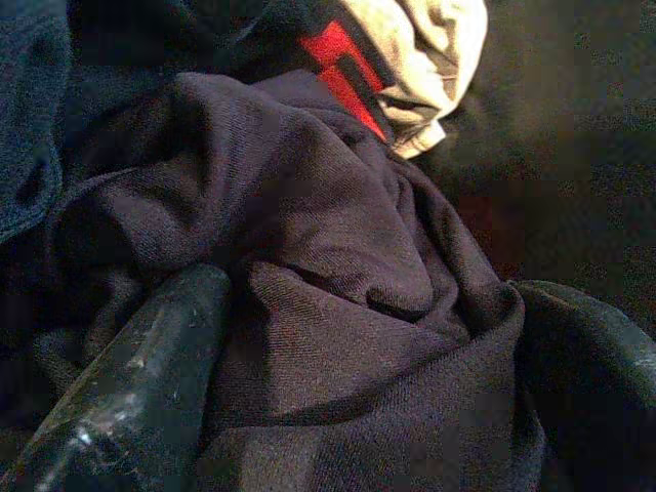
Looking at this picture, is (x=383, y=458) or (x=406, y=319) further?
(x=406, y=319)

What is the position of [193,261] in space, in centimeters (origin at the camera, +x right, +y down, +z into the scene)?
(-3.0, 0.4, 9.2)

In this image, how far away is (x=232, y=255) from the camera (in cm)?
9.8

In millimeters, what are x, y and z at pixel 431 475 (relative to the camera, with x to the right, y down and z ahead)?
(16, 38, 68)

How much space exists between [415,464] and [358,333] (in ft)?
0.08

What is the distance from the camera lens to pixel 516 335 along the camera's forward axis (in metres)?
0.09

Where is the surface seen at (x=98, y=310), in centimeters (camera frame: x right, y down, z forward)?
(-5.2, 1.4, 9.2)

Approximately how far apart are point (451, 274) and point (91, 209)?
0.276ft

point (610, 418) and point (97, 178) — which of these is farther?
point (97, 178)

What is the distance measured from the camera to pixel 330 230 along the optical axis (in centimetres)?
9.1

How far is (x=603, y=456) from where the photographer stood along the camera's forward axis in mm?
68

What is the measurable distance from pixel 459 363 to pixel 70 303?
0.09 m

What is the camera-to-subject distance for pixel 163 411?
63 millimetres

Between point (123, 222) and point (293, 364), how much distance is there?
45 millimetres

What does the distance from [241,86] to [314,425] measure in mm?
74

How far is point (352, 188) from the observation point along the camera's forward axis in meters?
0.09

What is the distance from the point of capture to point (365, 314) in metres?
0.08

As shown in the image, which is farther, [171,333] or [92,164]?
[92,164]

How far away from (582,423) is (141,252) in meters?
0.09

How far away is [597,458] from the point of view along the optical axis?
0.07m

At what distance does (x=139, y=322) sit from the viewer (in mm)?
70
